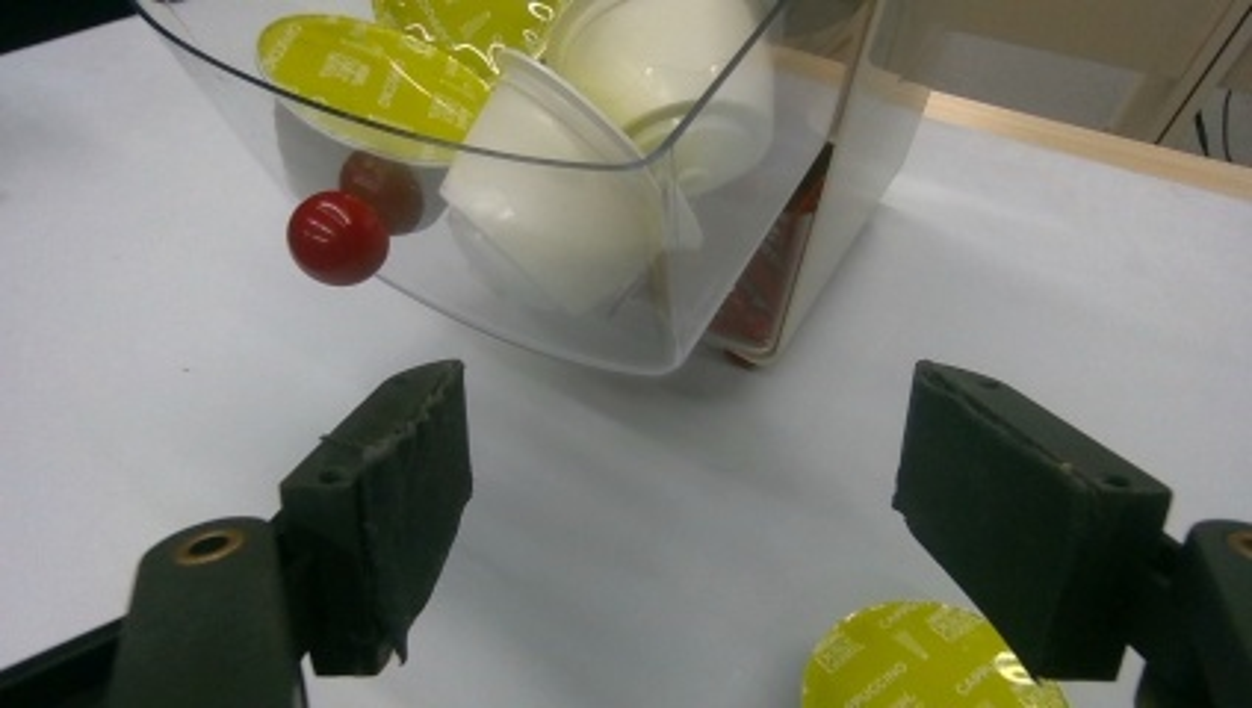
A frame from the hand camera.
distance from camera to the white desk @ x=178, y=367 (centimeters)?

24.2 centimeters

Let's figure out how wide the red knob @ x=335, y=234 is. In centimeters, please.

1.6 centimeters

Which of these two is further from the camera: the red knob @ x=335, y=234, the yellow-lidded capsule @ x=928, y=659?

the yellow-lidded capsule

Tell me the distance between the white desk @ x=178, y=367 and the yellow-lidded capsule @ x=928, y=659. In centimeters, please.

26.5 centimeters

